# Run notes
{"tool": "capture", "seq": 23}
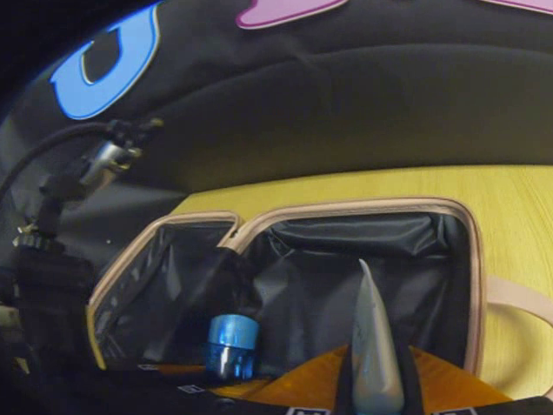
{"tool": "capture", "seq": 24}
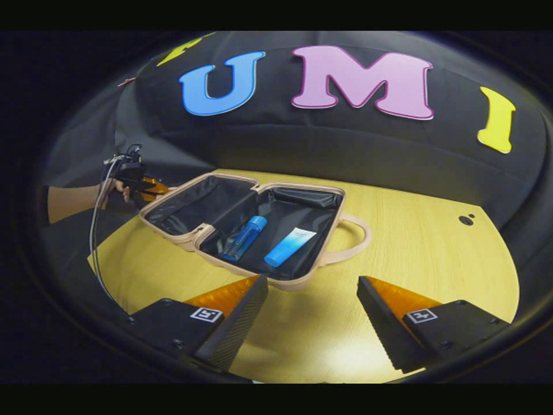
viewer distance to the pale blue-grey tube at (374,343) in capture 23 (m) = 0.093
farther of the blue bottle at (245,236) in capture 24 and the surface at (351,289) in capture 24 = blue bottle at (245,236) in capture 24
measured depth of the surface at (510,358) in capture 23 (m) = 0.094
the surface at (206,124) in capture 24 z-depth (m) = 0.572
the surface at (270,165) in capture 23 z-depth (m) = 0.453
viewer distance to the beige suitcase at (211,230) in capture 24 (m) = 0.335
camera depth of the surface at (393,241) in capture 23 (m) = 0.205
